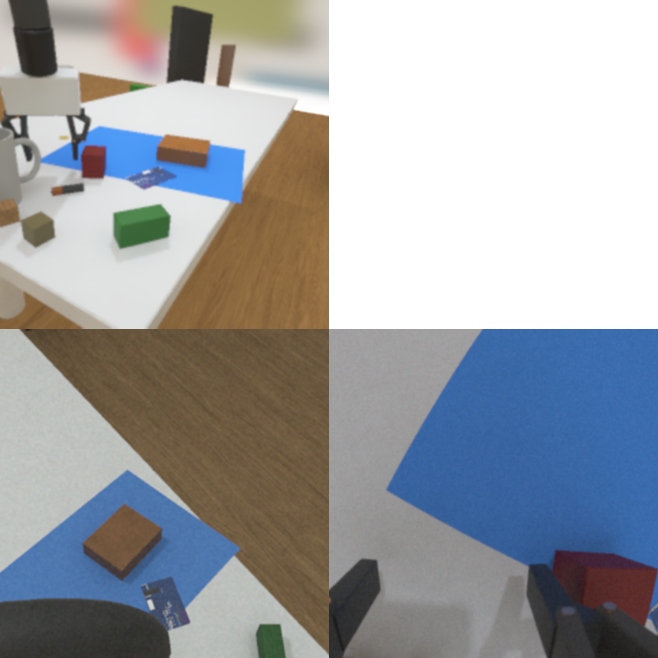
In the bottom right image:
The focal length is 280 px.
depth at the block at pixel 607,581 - 4 inches
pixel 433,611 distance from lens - 6 inches
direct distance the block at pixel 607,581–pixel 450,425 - 4 inches
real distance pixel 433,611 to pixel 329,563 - 3 inches
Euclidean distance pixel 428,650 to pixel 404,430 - 5 inches
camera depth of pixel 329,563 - 6 inches
